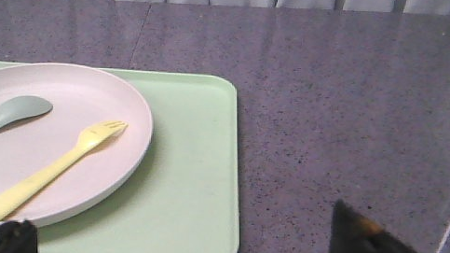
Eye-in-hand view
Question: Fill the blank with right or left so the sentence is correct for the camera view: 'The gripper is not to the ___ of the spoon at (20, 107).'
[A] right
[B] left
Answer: [B] left

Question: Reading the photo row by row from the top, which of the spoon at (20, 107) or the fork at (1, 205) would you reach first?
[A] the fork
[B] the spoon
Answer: [B] the spoon

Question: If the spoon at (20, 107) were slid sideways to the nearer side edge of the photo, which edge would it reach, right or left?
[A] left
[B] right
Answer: [A] left

